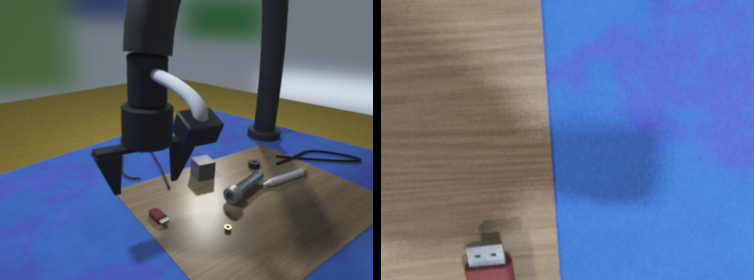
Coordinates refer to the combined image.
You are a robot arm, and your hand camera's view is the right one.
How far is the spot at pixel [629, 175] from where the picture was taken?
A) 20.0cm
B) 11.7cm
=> A) 20.0cm
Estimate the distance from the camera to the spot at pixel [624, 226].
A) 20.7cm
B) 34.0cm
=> A) 20.7cm
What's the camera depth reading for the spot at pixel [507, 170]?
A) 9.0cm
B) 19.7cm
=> B) 19.7cm
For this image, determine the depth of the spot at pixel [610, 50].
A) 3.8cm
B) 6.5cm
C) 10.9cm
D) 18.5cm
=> D) 18.5cm
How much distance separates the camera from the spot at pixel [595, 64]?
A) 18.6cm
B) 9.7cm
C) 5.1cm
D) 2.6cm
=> A) 18.6cm
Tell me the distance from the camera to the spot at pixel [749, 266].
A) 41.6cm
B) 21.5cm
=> B) 21.5cm
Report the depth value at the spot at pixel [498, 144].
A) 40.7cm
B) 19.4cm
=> B) 19.4cm
